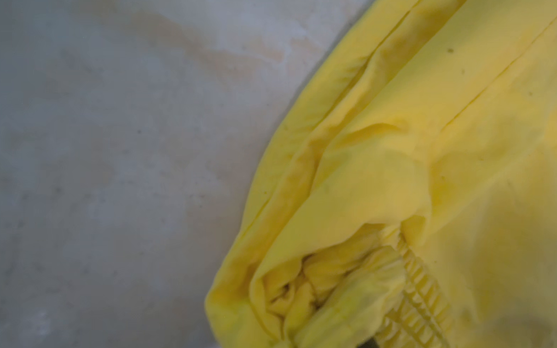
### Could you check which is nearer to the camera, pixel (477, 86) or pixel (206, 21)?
pixel (206, 21)

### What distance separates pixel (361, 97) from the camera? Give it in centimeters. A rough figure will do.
10

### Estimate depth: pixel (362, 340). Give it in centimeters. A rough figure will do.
6

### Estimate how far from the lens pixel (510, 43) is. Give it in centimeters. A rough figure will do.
11

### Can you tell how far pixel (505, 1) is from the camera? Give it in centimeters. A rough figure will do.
11

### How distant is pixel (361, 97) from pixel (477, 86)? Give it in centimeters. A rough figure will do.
7

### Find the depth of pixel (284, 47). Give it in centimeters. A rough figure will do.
9

